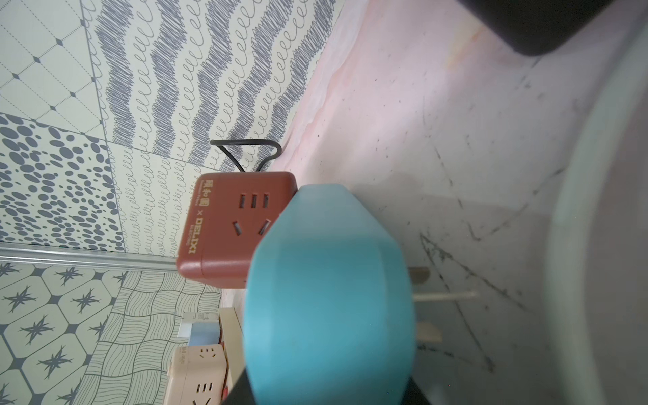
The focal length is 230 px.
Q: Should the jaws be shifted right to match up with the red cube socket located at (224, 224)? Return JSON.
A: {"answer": false}
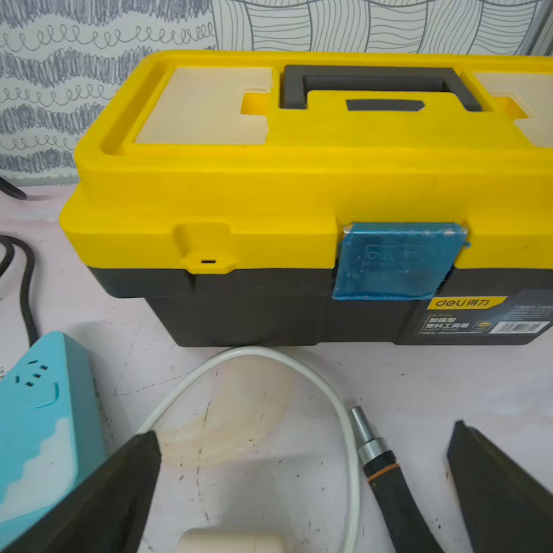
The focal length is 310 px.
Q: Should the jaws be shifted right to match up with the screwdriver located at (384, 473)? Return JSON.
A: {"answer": true}
